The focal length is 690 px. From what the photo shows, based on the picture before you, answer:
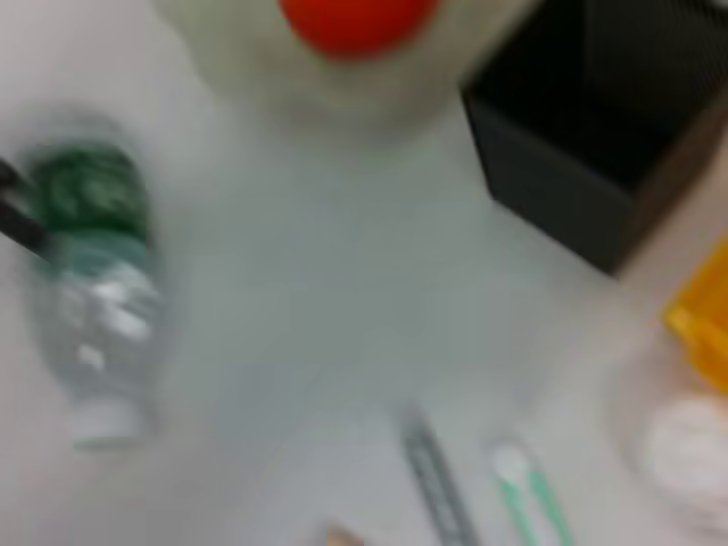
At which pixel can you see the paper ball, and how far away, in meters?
(683, 449), 0.251 meters

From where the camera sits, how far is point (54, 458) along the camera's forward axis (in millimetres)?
361

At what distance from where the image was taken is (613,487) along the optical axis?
0.947ft

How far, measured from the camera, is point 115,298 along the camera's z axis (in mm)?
340

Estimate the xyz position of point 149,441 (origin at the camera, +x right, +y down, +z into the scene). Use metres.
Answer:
(-0.112, 0.084, 0.350)

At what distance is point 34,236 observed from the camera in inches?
12.77

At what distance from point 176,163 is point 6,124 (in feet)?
0.458

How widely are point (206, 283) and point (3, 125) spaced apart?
0.669 ft

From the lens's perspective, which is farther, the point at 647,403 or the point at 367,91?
the point at 367,91

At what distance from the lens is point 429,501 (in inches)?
11.82

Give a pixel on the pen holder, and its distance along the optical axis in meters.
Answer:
(581, 148), 0.330 meters

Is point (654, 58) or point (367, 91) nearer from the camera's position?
point (654, 58)

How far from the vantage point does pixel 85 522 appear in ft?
1.134

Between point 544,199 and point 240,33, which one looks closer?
point 544,199

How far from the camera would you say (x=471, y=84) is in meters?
0.243

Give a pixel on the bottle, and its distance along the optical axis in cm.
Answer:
[91, 295], 33.5 cm

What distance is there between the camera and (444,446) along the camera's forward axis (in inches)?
12.24

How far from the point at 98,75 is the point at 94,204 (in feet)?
0.486

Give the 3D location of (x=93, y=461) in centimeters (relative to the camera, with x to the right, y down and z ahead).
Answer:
(-14.2, 9.5, 35.5)

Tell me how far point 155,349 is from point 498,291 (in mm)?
182
